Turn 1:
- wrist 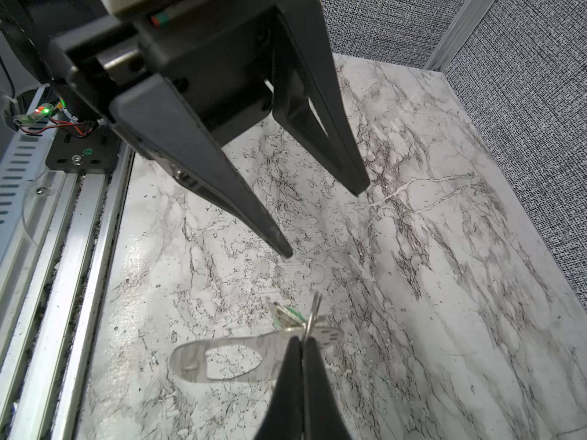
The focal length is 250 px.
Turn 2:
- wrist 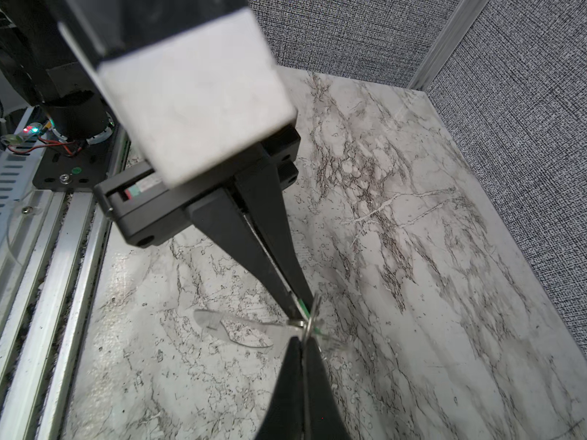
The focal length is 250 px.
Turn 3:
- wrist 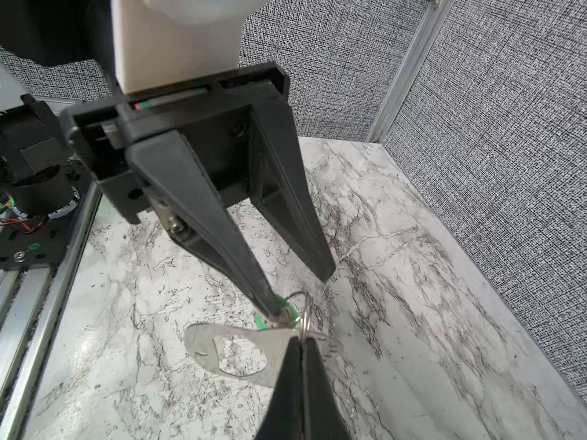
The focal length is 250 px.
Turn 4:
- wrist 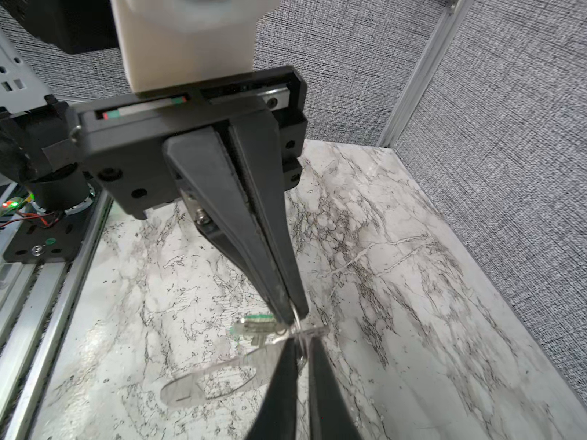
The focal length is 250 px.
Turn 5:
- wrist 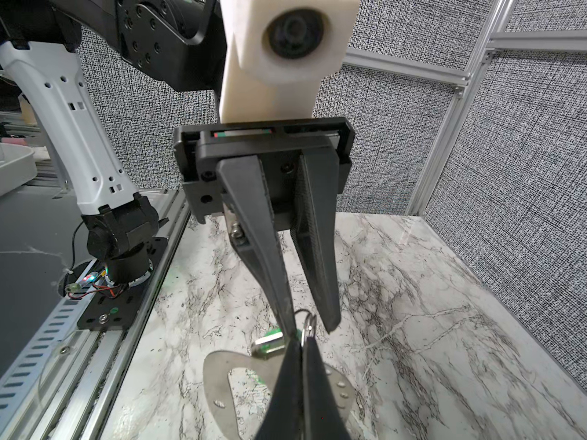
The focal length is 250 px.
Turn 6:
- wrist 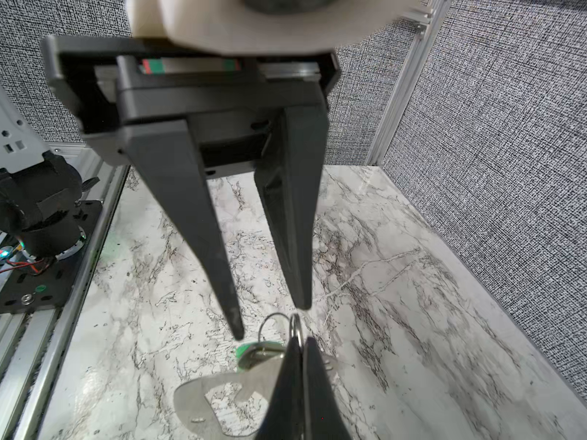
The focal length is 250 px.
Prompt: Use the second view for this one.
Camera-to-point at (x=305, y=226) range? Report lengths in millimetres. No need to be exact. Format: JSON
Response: {"estimate_mm": 390}

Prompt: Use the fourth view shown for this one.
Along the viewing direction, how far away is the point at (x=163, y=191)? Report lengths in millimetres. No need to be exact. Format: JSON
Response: {"estimate_mm": 125}

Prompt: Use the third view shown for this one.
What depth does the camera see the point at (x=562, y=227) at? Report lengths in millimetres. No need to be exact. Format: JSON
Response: {"estimate_mm": 421}

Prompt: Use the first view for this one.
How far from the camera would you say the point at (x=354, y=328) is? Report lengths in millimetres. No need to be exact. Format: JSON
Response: {"estimate_mm": 312}

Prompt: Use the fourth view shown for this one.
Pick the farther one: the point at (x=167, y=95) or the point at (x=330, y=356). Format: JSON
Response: {"estimate": "point at (x=330, y=356)"}

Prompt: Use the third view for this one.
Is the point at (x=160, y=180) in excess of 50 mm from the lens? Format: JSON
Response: {"estimate": true}

